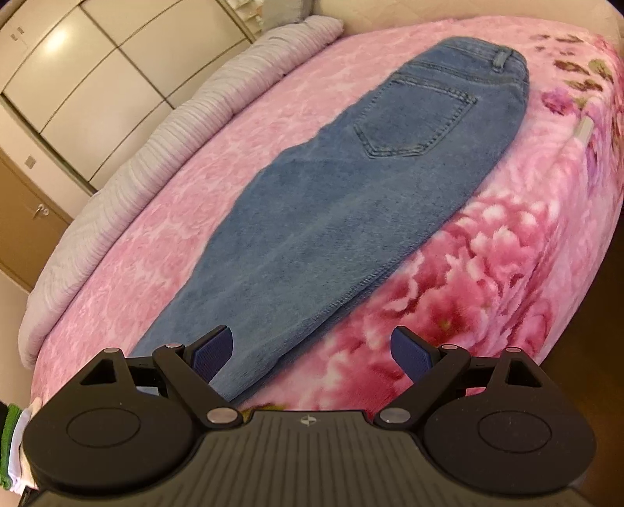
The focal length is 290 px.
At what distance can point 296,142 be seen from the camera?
0.465 metres

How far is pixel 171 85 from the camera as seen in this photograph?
5.093 ft

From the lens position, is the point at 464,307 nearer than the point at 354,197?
Yes

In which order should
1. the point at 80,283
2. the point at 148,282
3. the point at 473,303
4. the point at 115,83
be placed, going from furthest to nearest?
the point at 115,83, the point at 80,283, the point at 148,282, the point at 473,303

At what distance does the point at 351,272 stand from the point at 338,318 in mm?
34

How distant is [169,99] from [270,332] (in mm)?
2055

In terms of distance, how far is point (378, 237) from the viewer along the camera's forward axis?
0.707 feet

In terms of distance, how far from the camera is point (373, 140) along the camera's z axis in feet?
0.914

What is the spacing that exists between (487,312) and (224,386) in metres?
0.195

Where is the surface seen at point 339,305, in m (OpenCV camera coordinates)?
(0.019, 0.028, 0.194)

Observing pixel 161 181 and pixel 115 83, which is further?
pixel 115 83

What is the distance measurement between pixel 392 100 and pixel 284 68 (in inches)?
27.67

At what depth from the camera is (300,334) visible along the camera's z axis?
0.195 metres

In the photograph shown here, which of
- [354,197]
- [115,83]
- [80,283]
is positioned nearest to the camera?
[354,197]

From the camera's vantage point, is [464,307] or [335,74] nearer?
[464,307]

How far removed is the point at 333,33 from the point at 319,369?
3.377 ft

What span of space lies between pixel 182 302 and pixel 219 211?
197 mm

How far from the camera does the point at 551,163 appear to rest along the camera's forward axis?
0.555ft

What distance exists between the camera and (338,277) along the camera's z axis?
21.2cm

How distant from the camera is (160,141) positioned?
0.791 metres

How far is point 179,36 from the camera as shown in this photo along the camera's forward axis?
1.362 m

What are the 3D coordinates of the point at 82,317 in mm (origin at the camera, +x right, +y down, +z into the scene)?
(-648, 152, 626)

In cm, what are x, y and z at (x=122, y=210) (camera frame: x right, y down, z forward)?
(-57.7, -16.2, 74.8)
